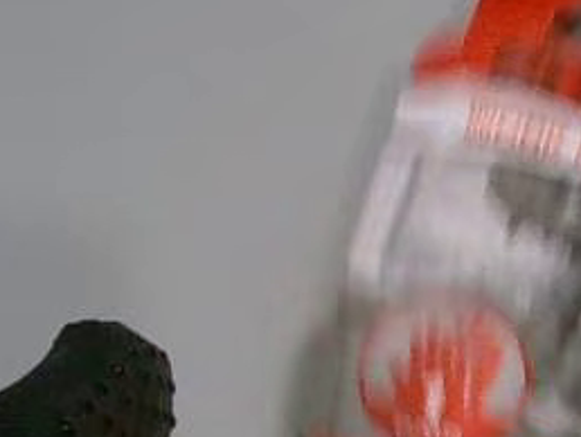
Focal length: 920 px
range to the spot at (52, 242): 16.9 cm
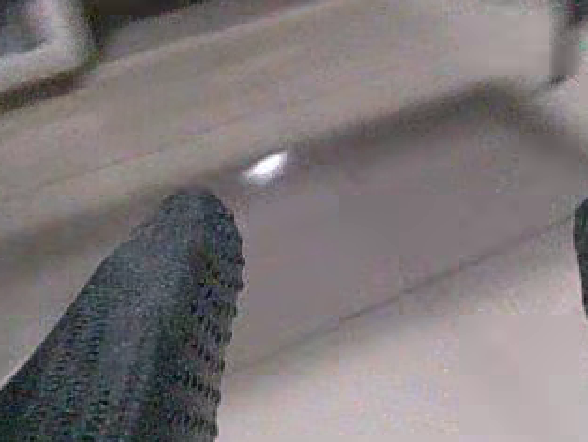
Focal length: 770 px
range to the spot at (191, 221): 8.7 cm
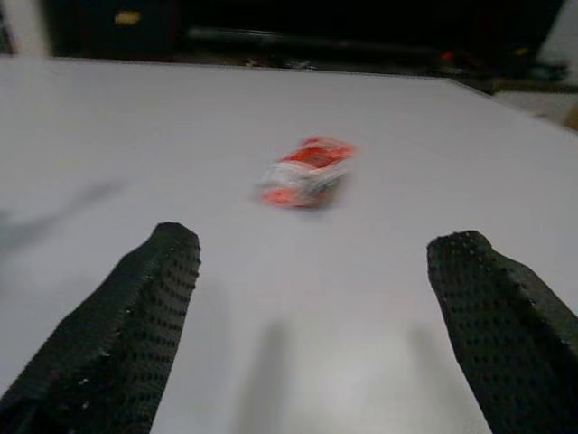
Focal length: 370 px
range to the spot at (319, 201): 29.8 cm
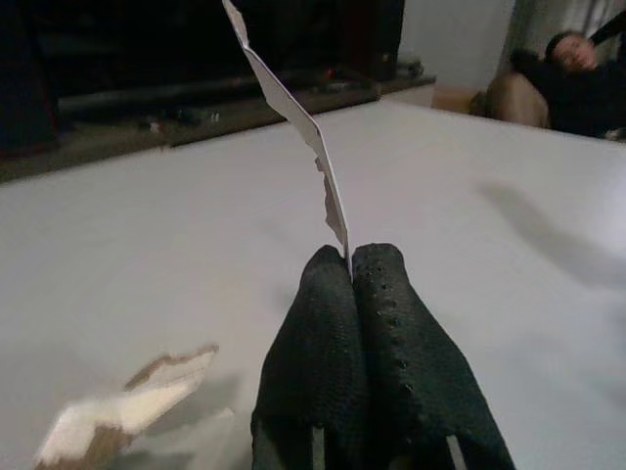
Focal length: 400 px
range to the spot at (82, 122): 97.0 cm
